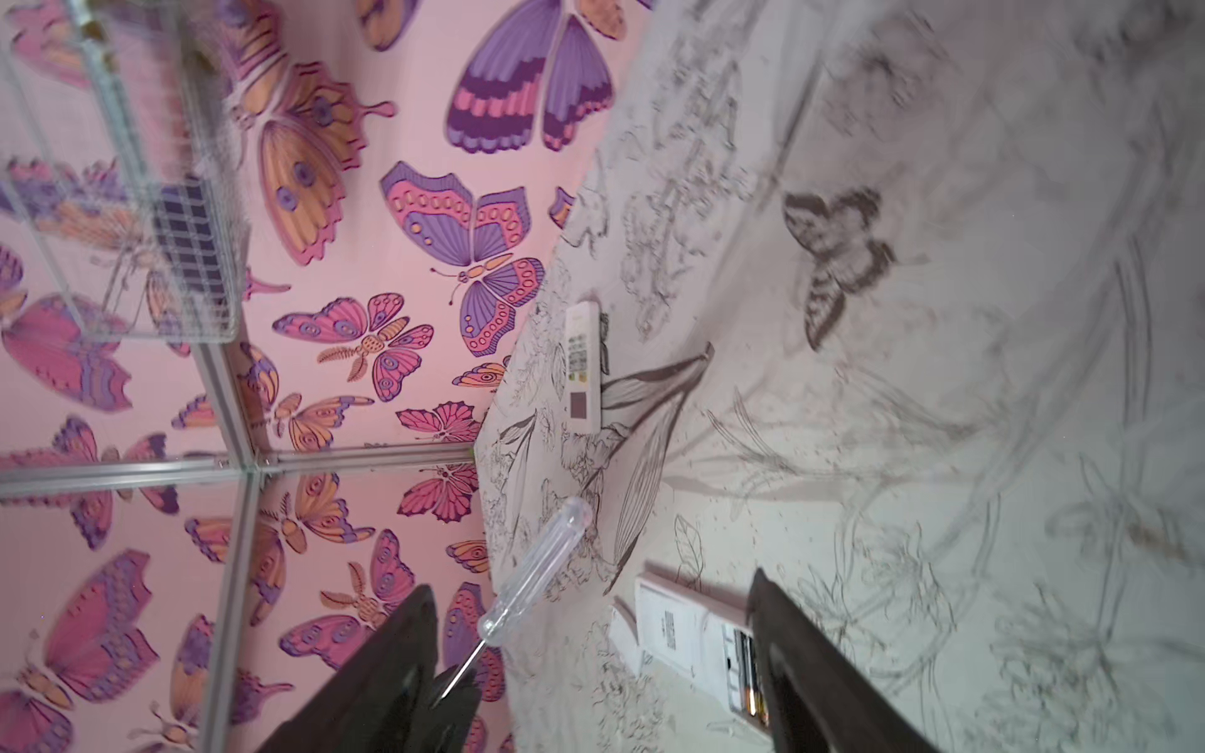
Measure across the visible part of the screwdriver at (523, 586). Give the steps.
Physical size ≈ 11.0 cm
Edges: (445, 697), (585, 502)
Apparent size = sqrt((585 - 445)^2 + (697 - 502)^2) = 240 px
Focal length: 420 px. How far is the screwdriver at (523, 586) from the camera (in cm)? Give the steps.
Depth = focal length * physical size / apparent size = 420 * 11.0 / 240 = 19.2 cm
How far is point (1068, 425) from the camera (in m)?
0.156
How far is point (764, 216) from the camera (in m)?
0.274
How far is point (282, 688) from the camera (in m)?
0.629
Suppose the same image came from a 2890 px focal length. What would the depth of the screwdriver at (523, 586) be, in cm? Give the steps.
Depth = focal length * physical size / apparent size = 2890 * 11.0 / 240 = 132.5 cm
